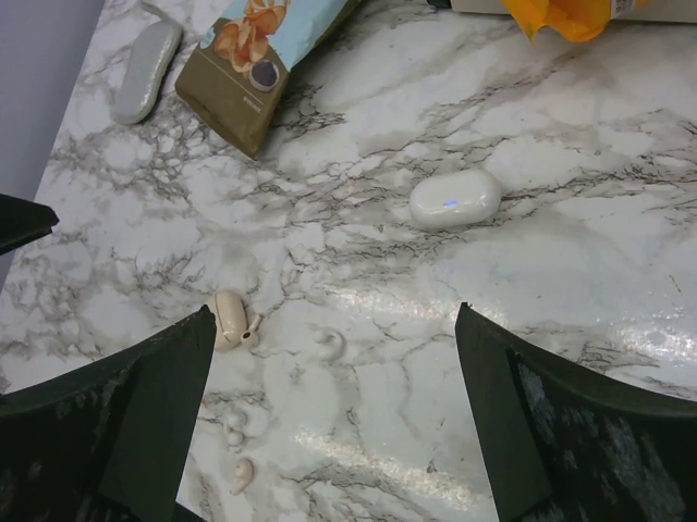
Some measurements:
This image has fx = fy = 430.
If you stretched a string from point [598, 85] straight to point [251, 30], how long would it be? I need it in meters.
0.333 m

Checking: how far is point [278, 64] from point [85, 394]? I need it in meters.
They're about 0.382 m apart.

closest to cam between point [85, 394] and point [598, 85]?
Point [85, 394] is nearer.

